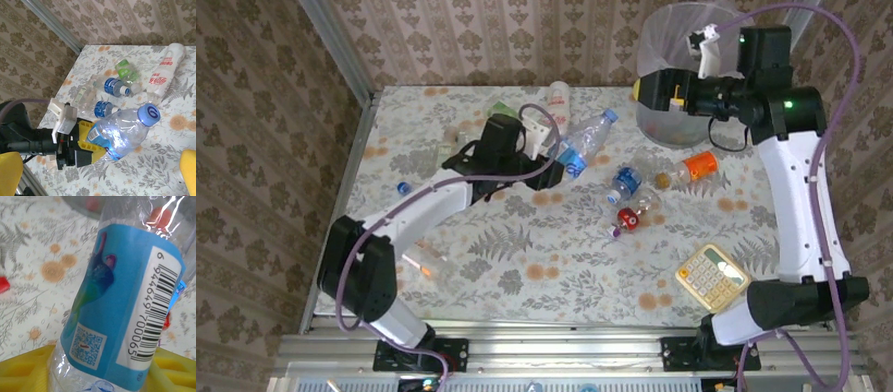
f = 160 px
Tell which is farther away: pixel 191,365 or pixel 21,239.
pixel 21,239

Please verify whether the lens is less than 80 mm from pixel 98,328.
Yes.

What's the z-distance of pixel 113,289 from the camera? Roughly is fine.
47 mm or so.

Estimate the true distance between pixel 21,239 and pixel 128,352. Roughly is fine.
~331 mm

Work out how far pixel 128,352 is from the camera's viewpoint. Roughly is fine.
I'd estimate 49 mm.

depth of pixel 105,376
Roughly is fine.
Roughly 50 mm.

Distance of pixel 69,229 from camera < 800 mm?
Yes.

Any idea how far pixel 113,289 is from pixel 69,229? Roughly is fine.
I get 347 mm.

